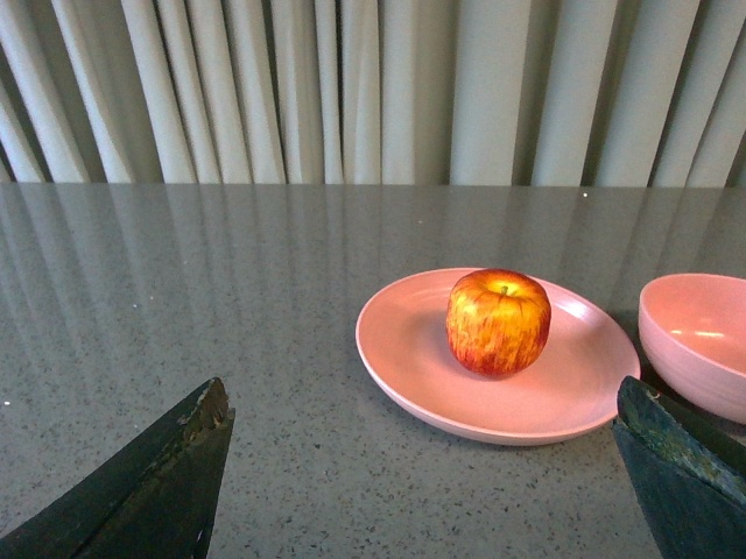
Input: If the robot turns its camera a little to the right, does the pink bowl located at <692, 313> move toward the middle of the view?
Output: yes
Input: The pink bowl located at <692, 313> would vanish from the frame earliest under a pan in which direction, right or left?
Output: left
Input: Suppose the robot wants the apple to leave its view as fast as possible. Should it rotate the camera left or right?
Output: left
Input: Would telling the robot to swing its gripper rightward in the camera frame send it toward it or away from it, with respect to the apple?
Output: toward it
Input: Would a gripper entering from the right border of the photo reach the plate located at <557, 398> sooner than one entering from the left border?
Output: yes
